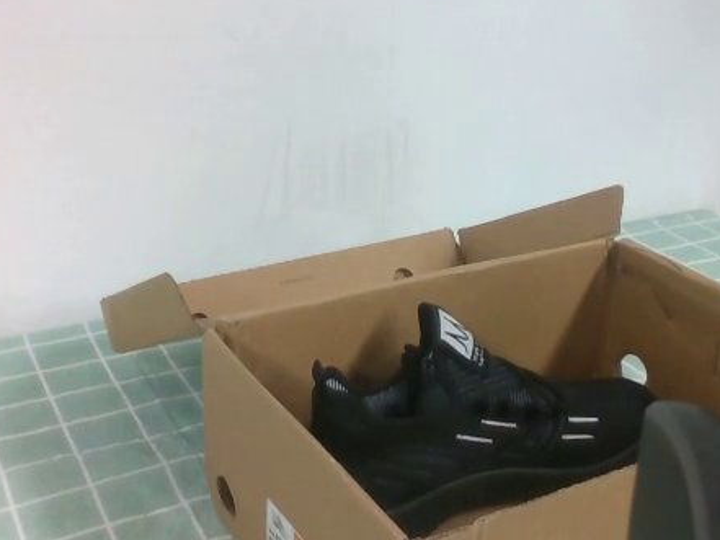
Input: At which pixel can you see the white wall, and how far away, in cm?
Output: 315,57, 81.3 cm
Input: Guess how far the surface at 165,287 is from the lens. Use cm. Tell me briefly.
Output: Depth: 58.8 cm.
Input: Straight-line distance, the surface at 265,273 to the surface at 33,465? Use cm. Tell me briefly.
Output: roughly 24.5 cm
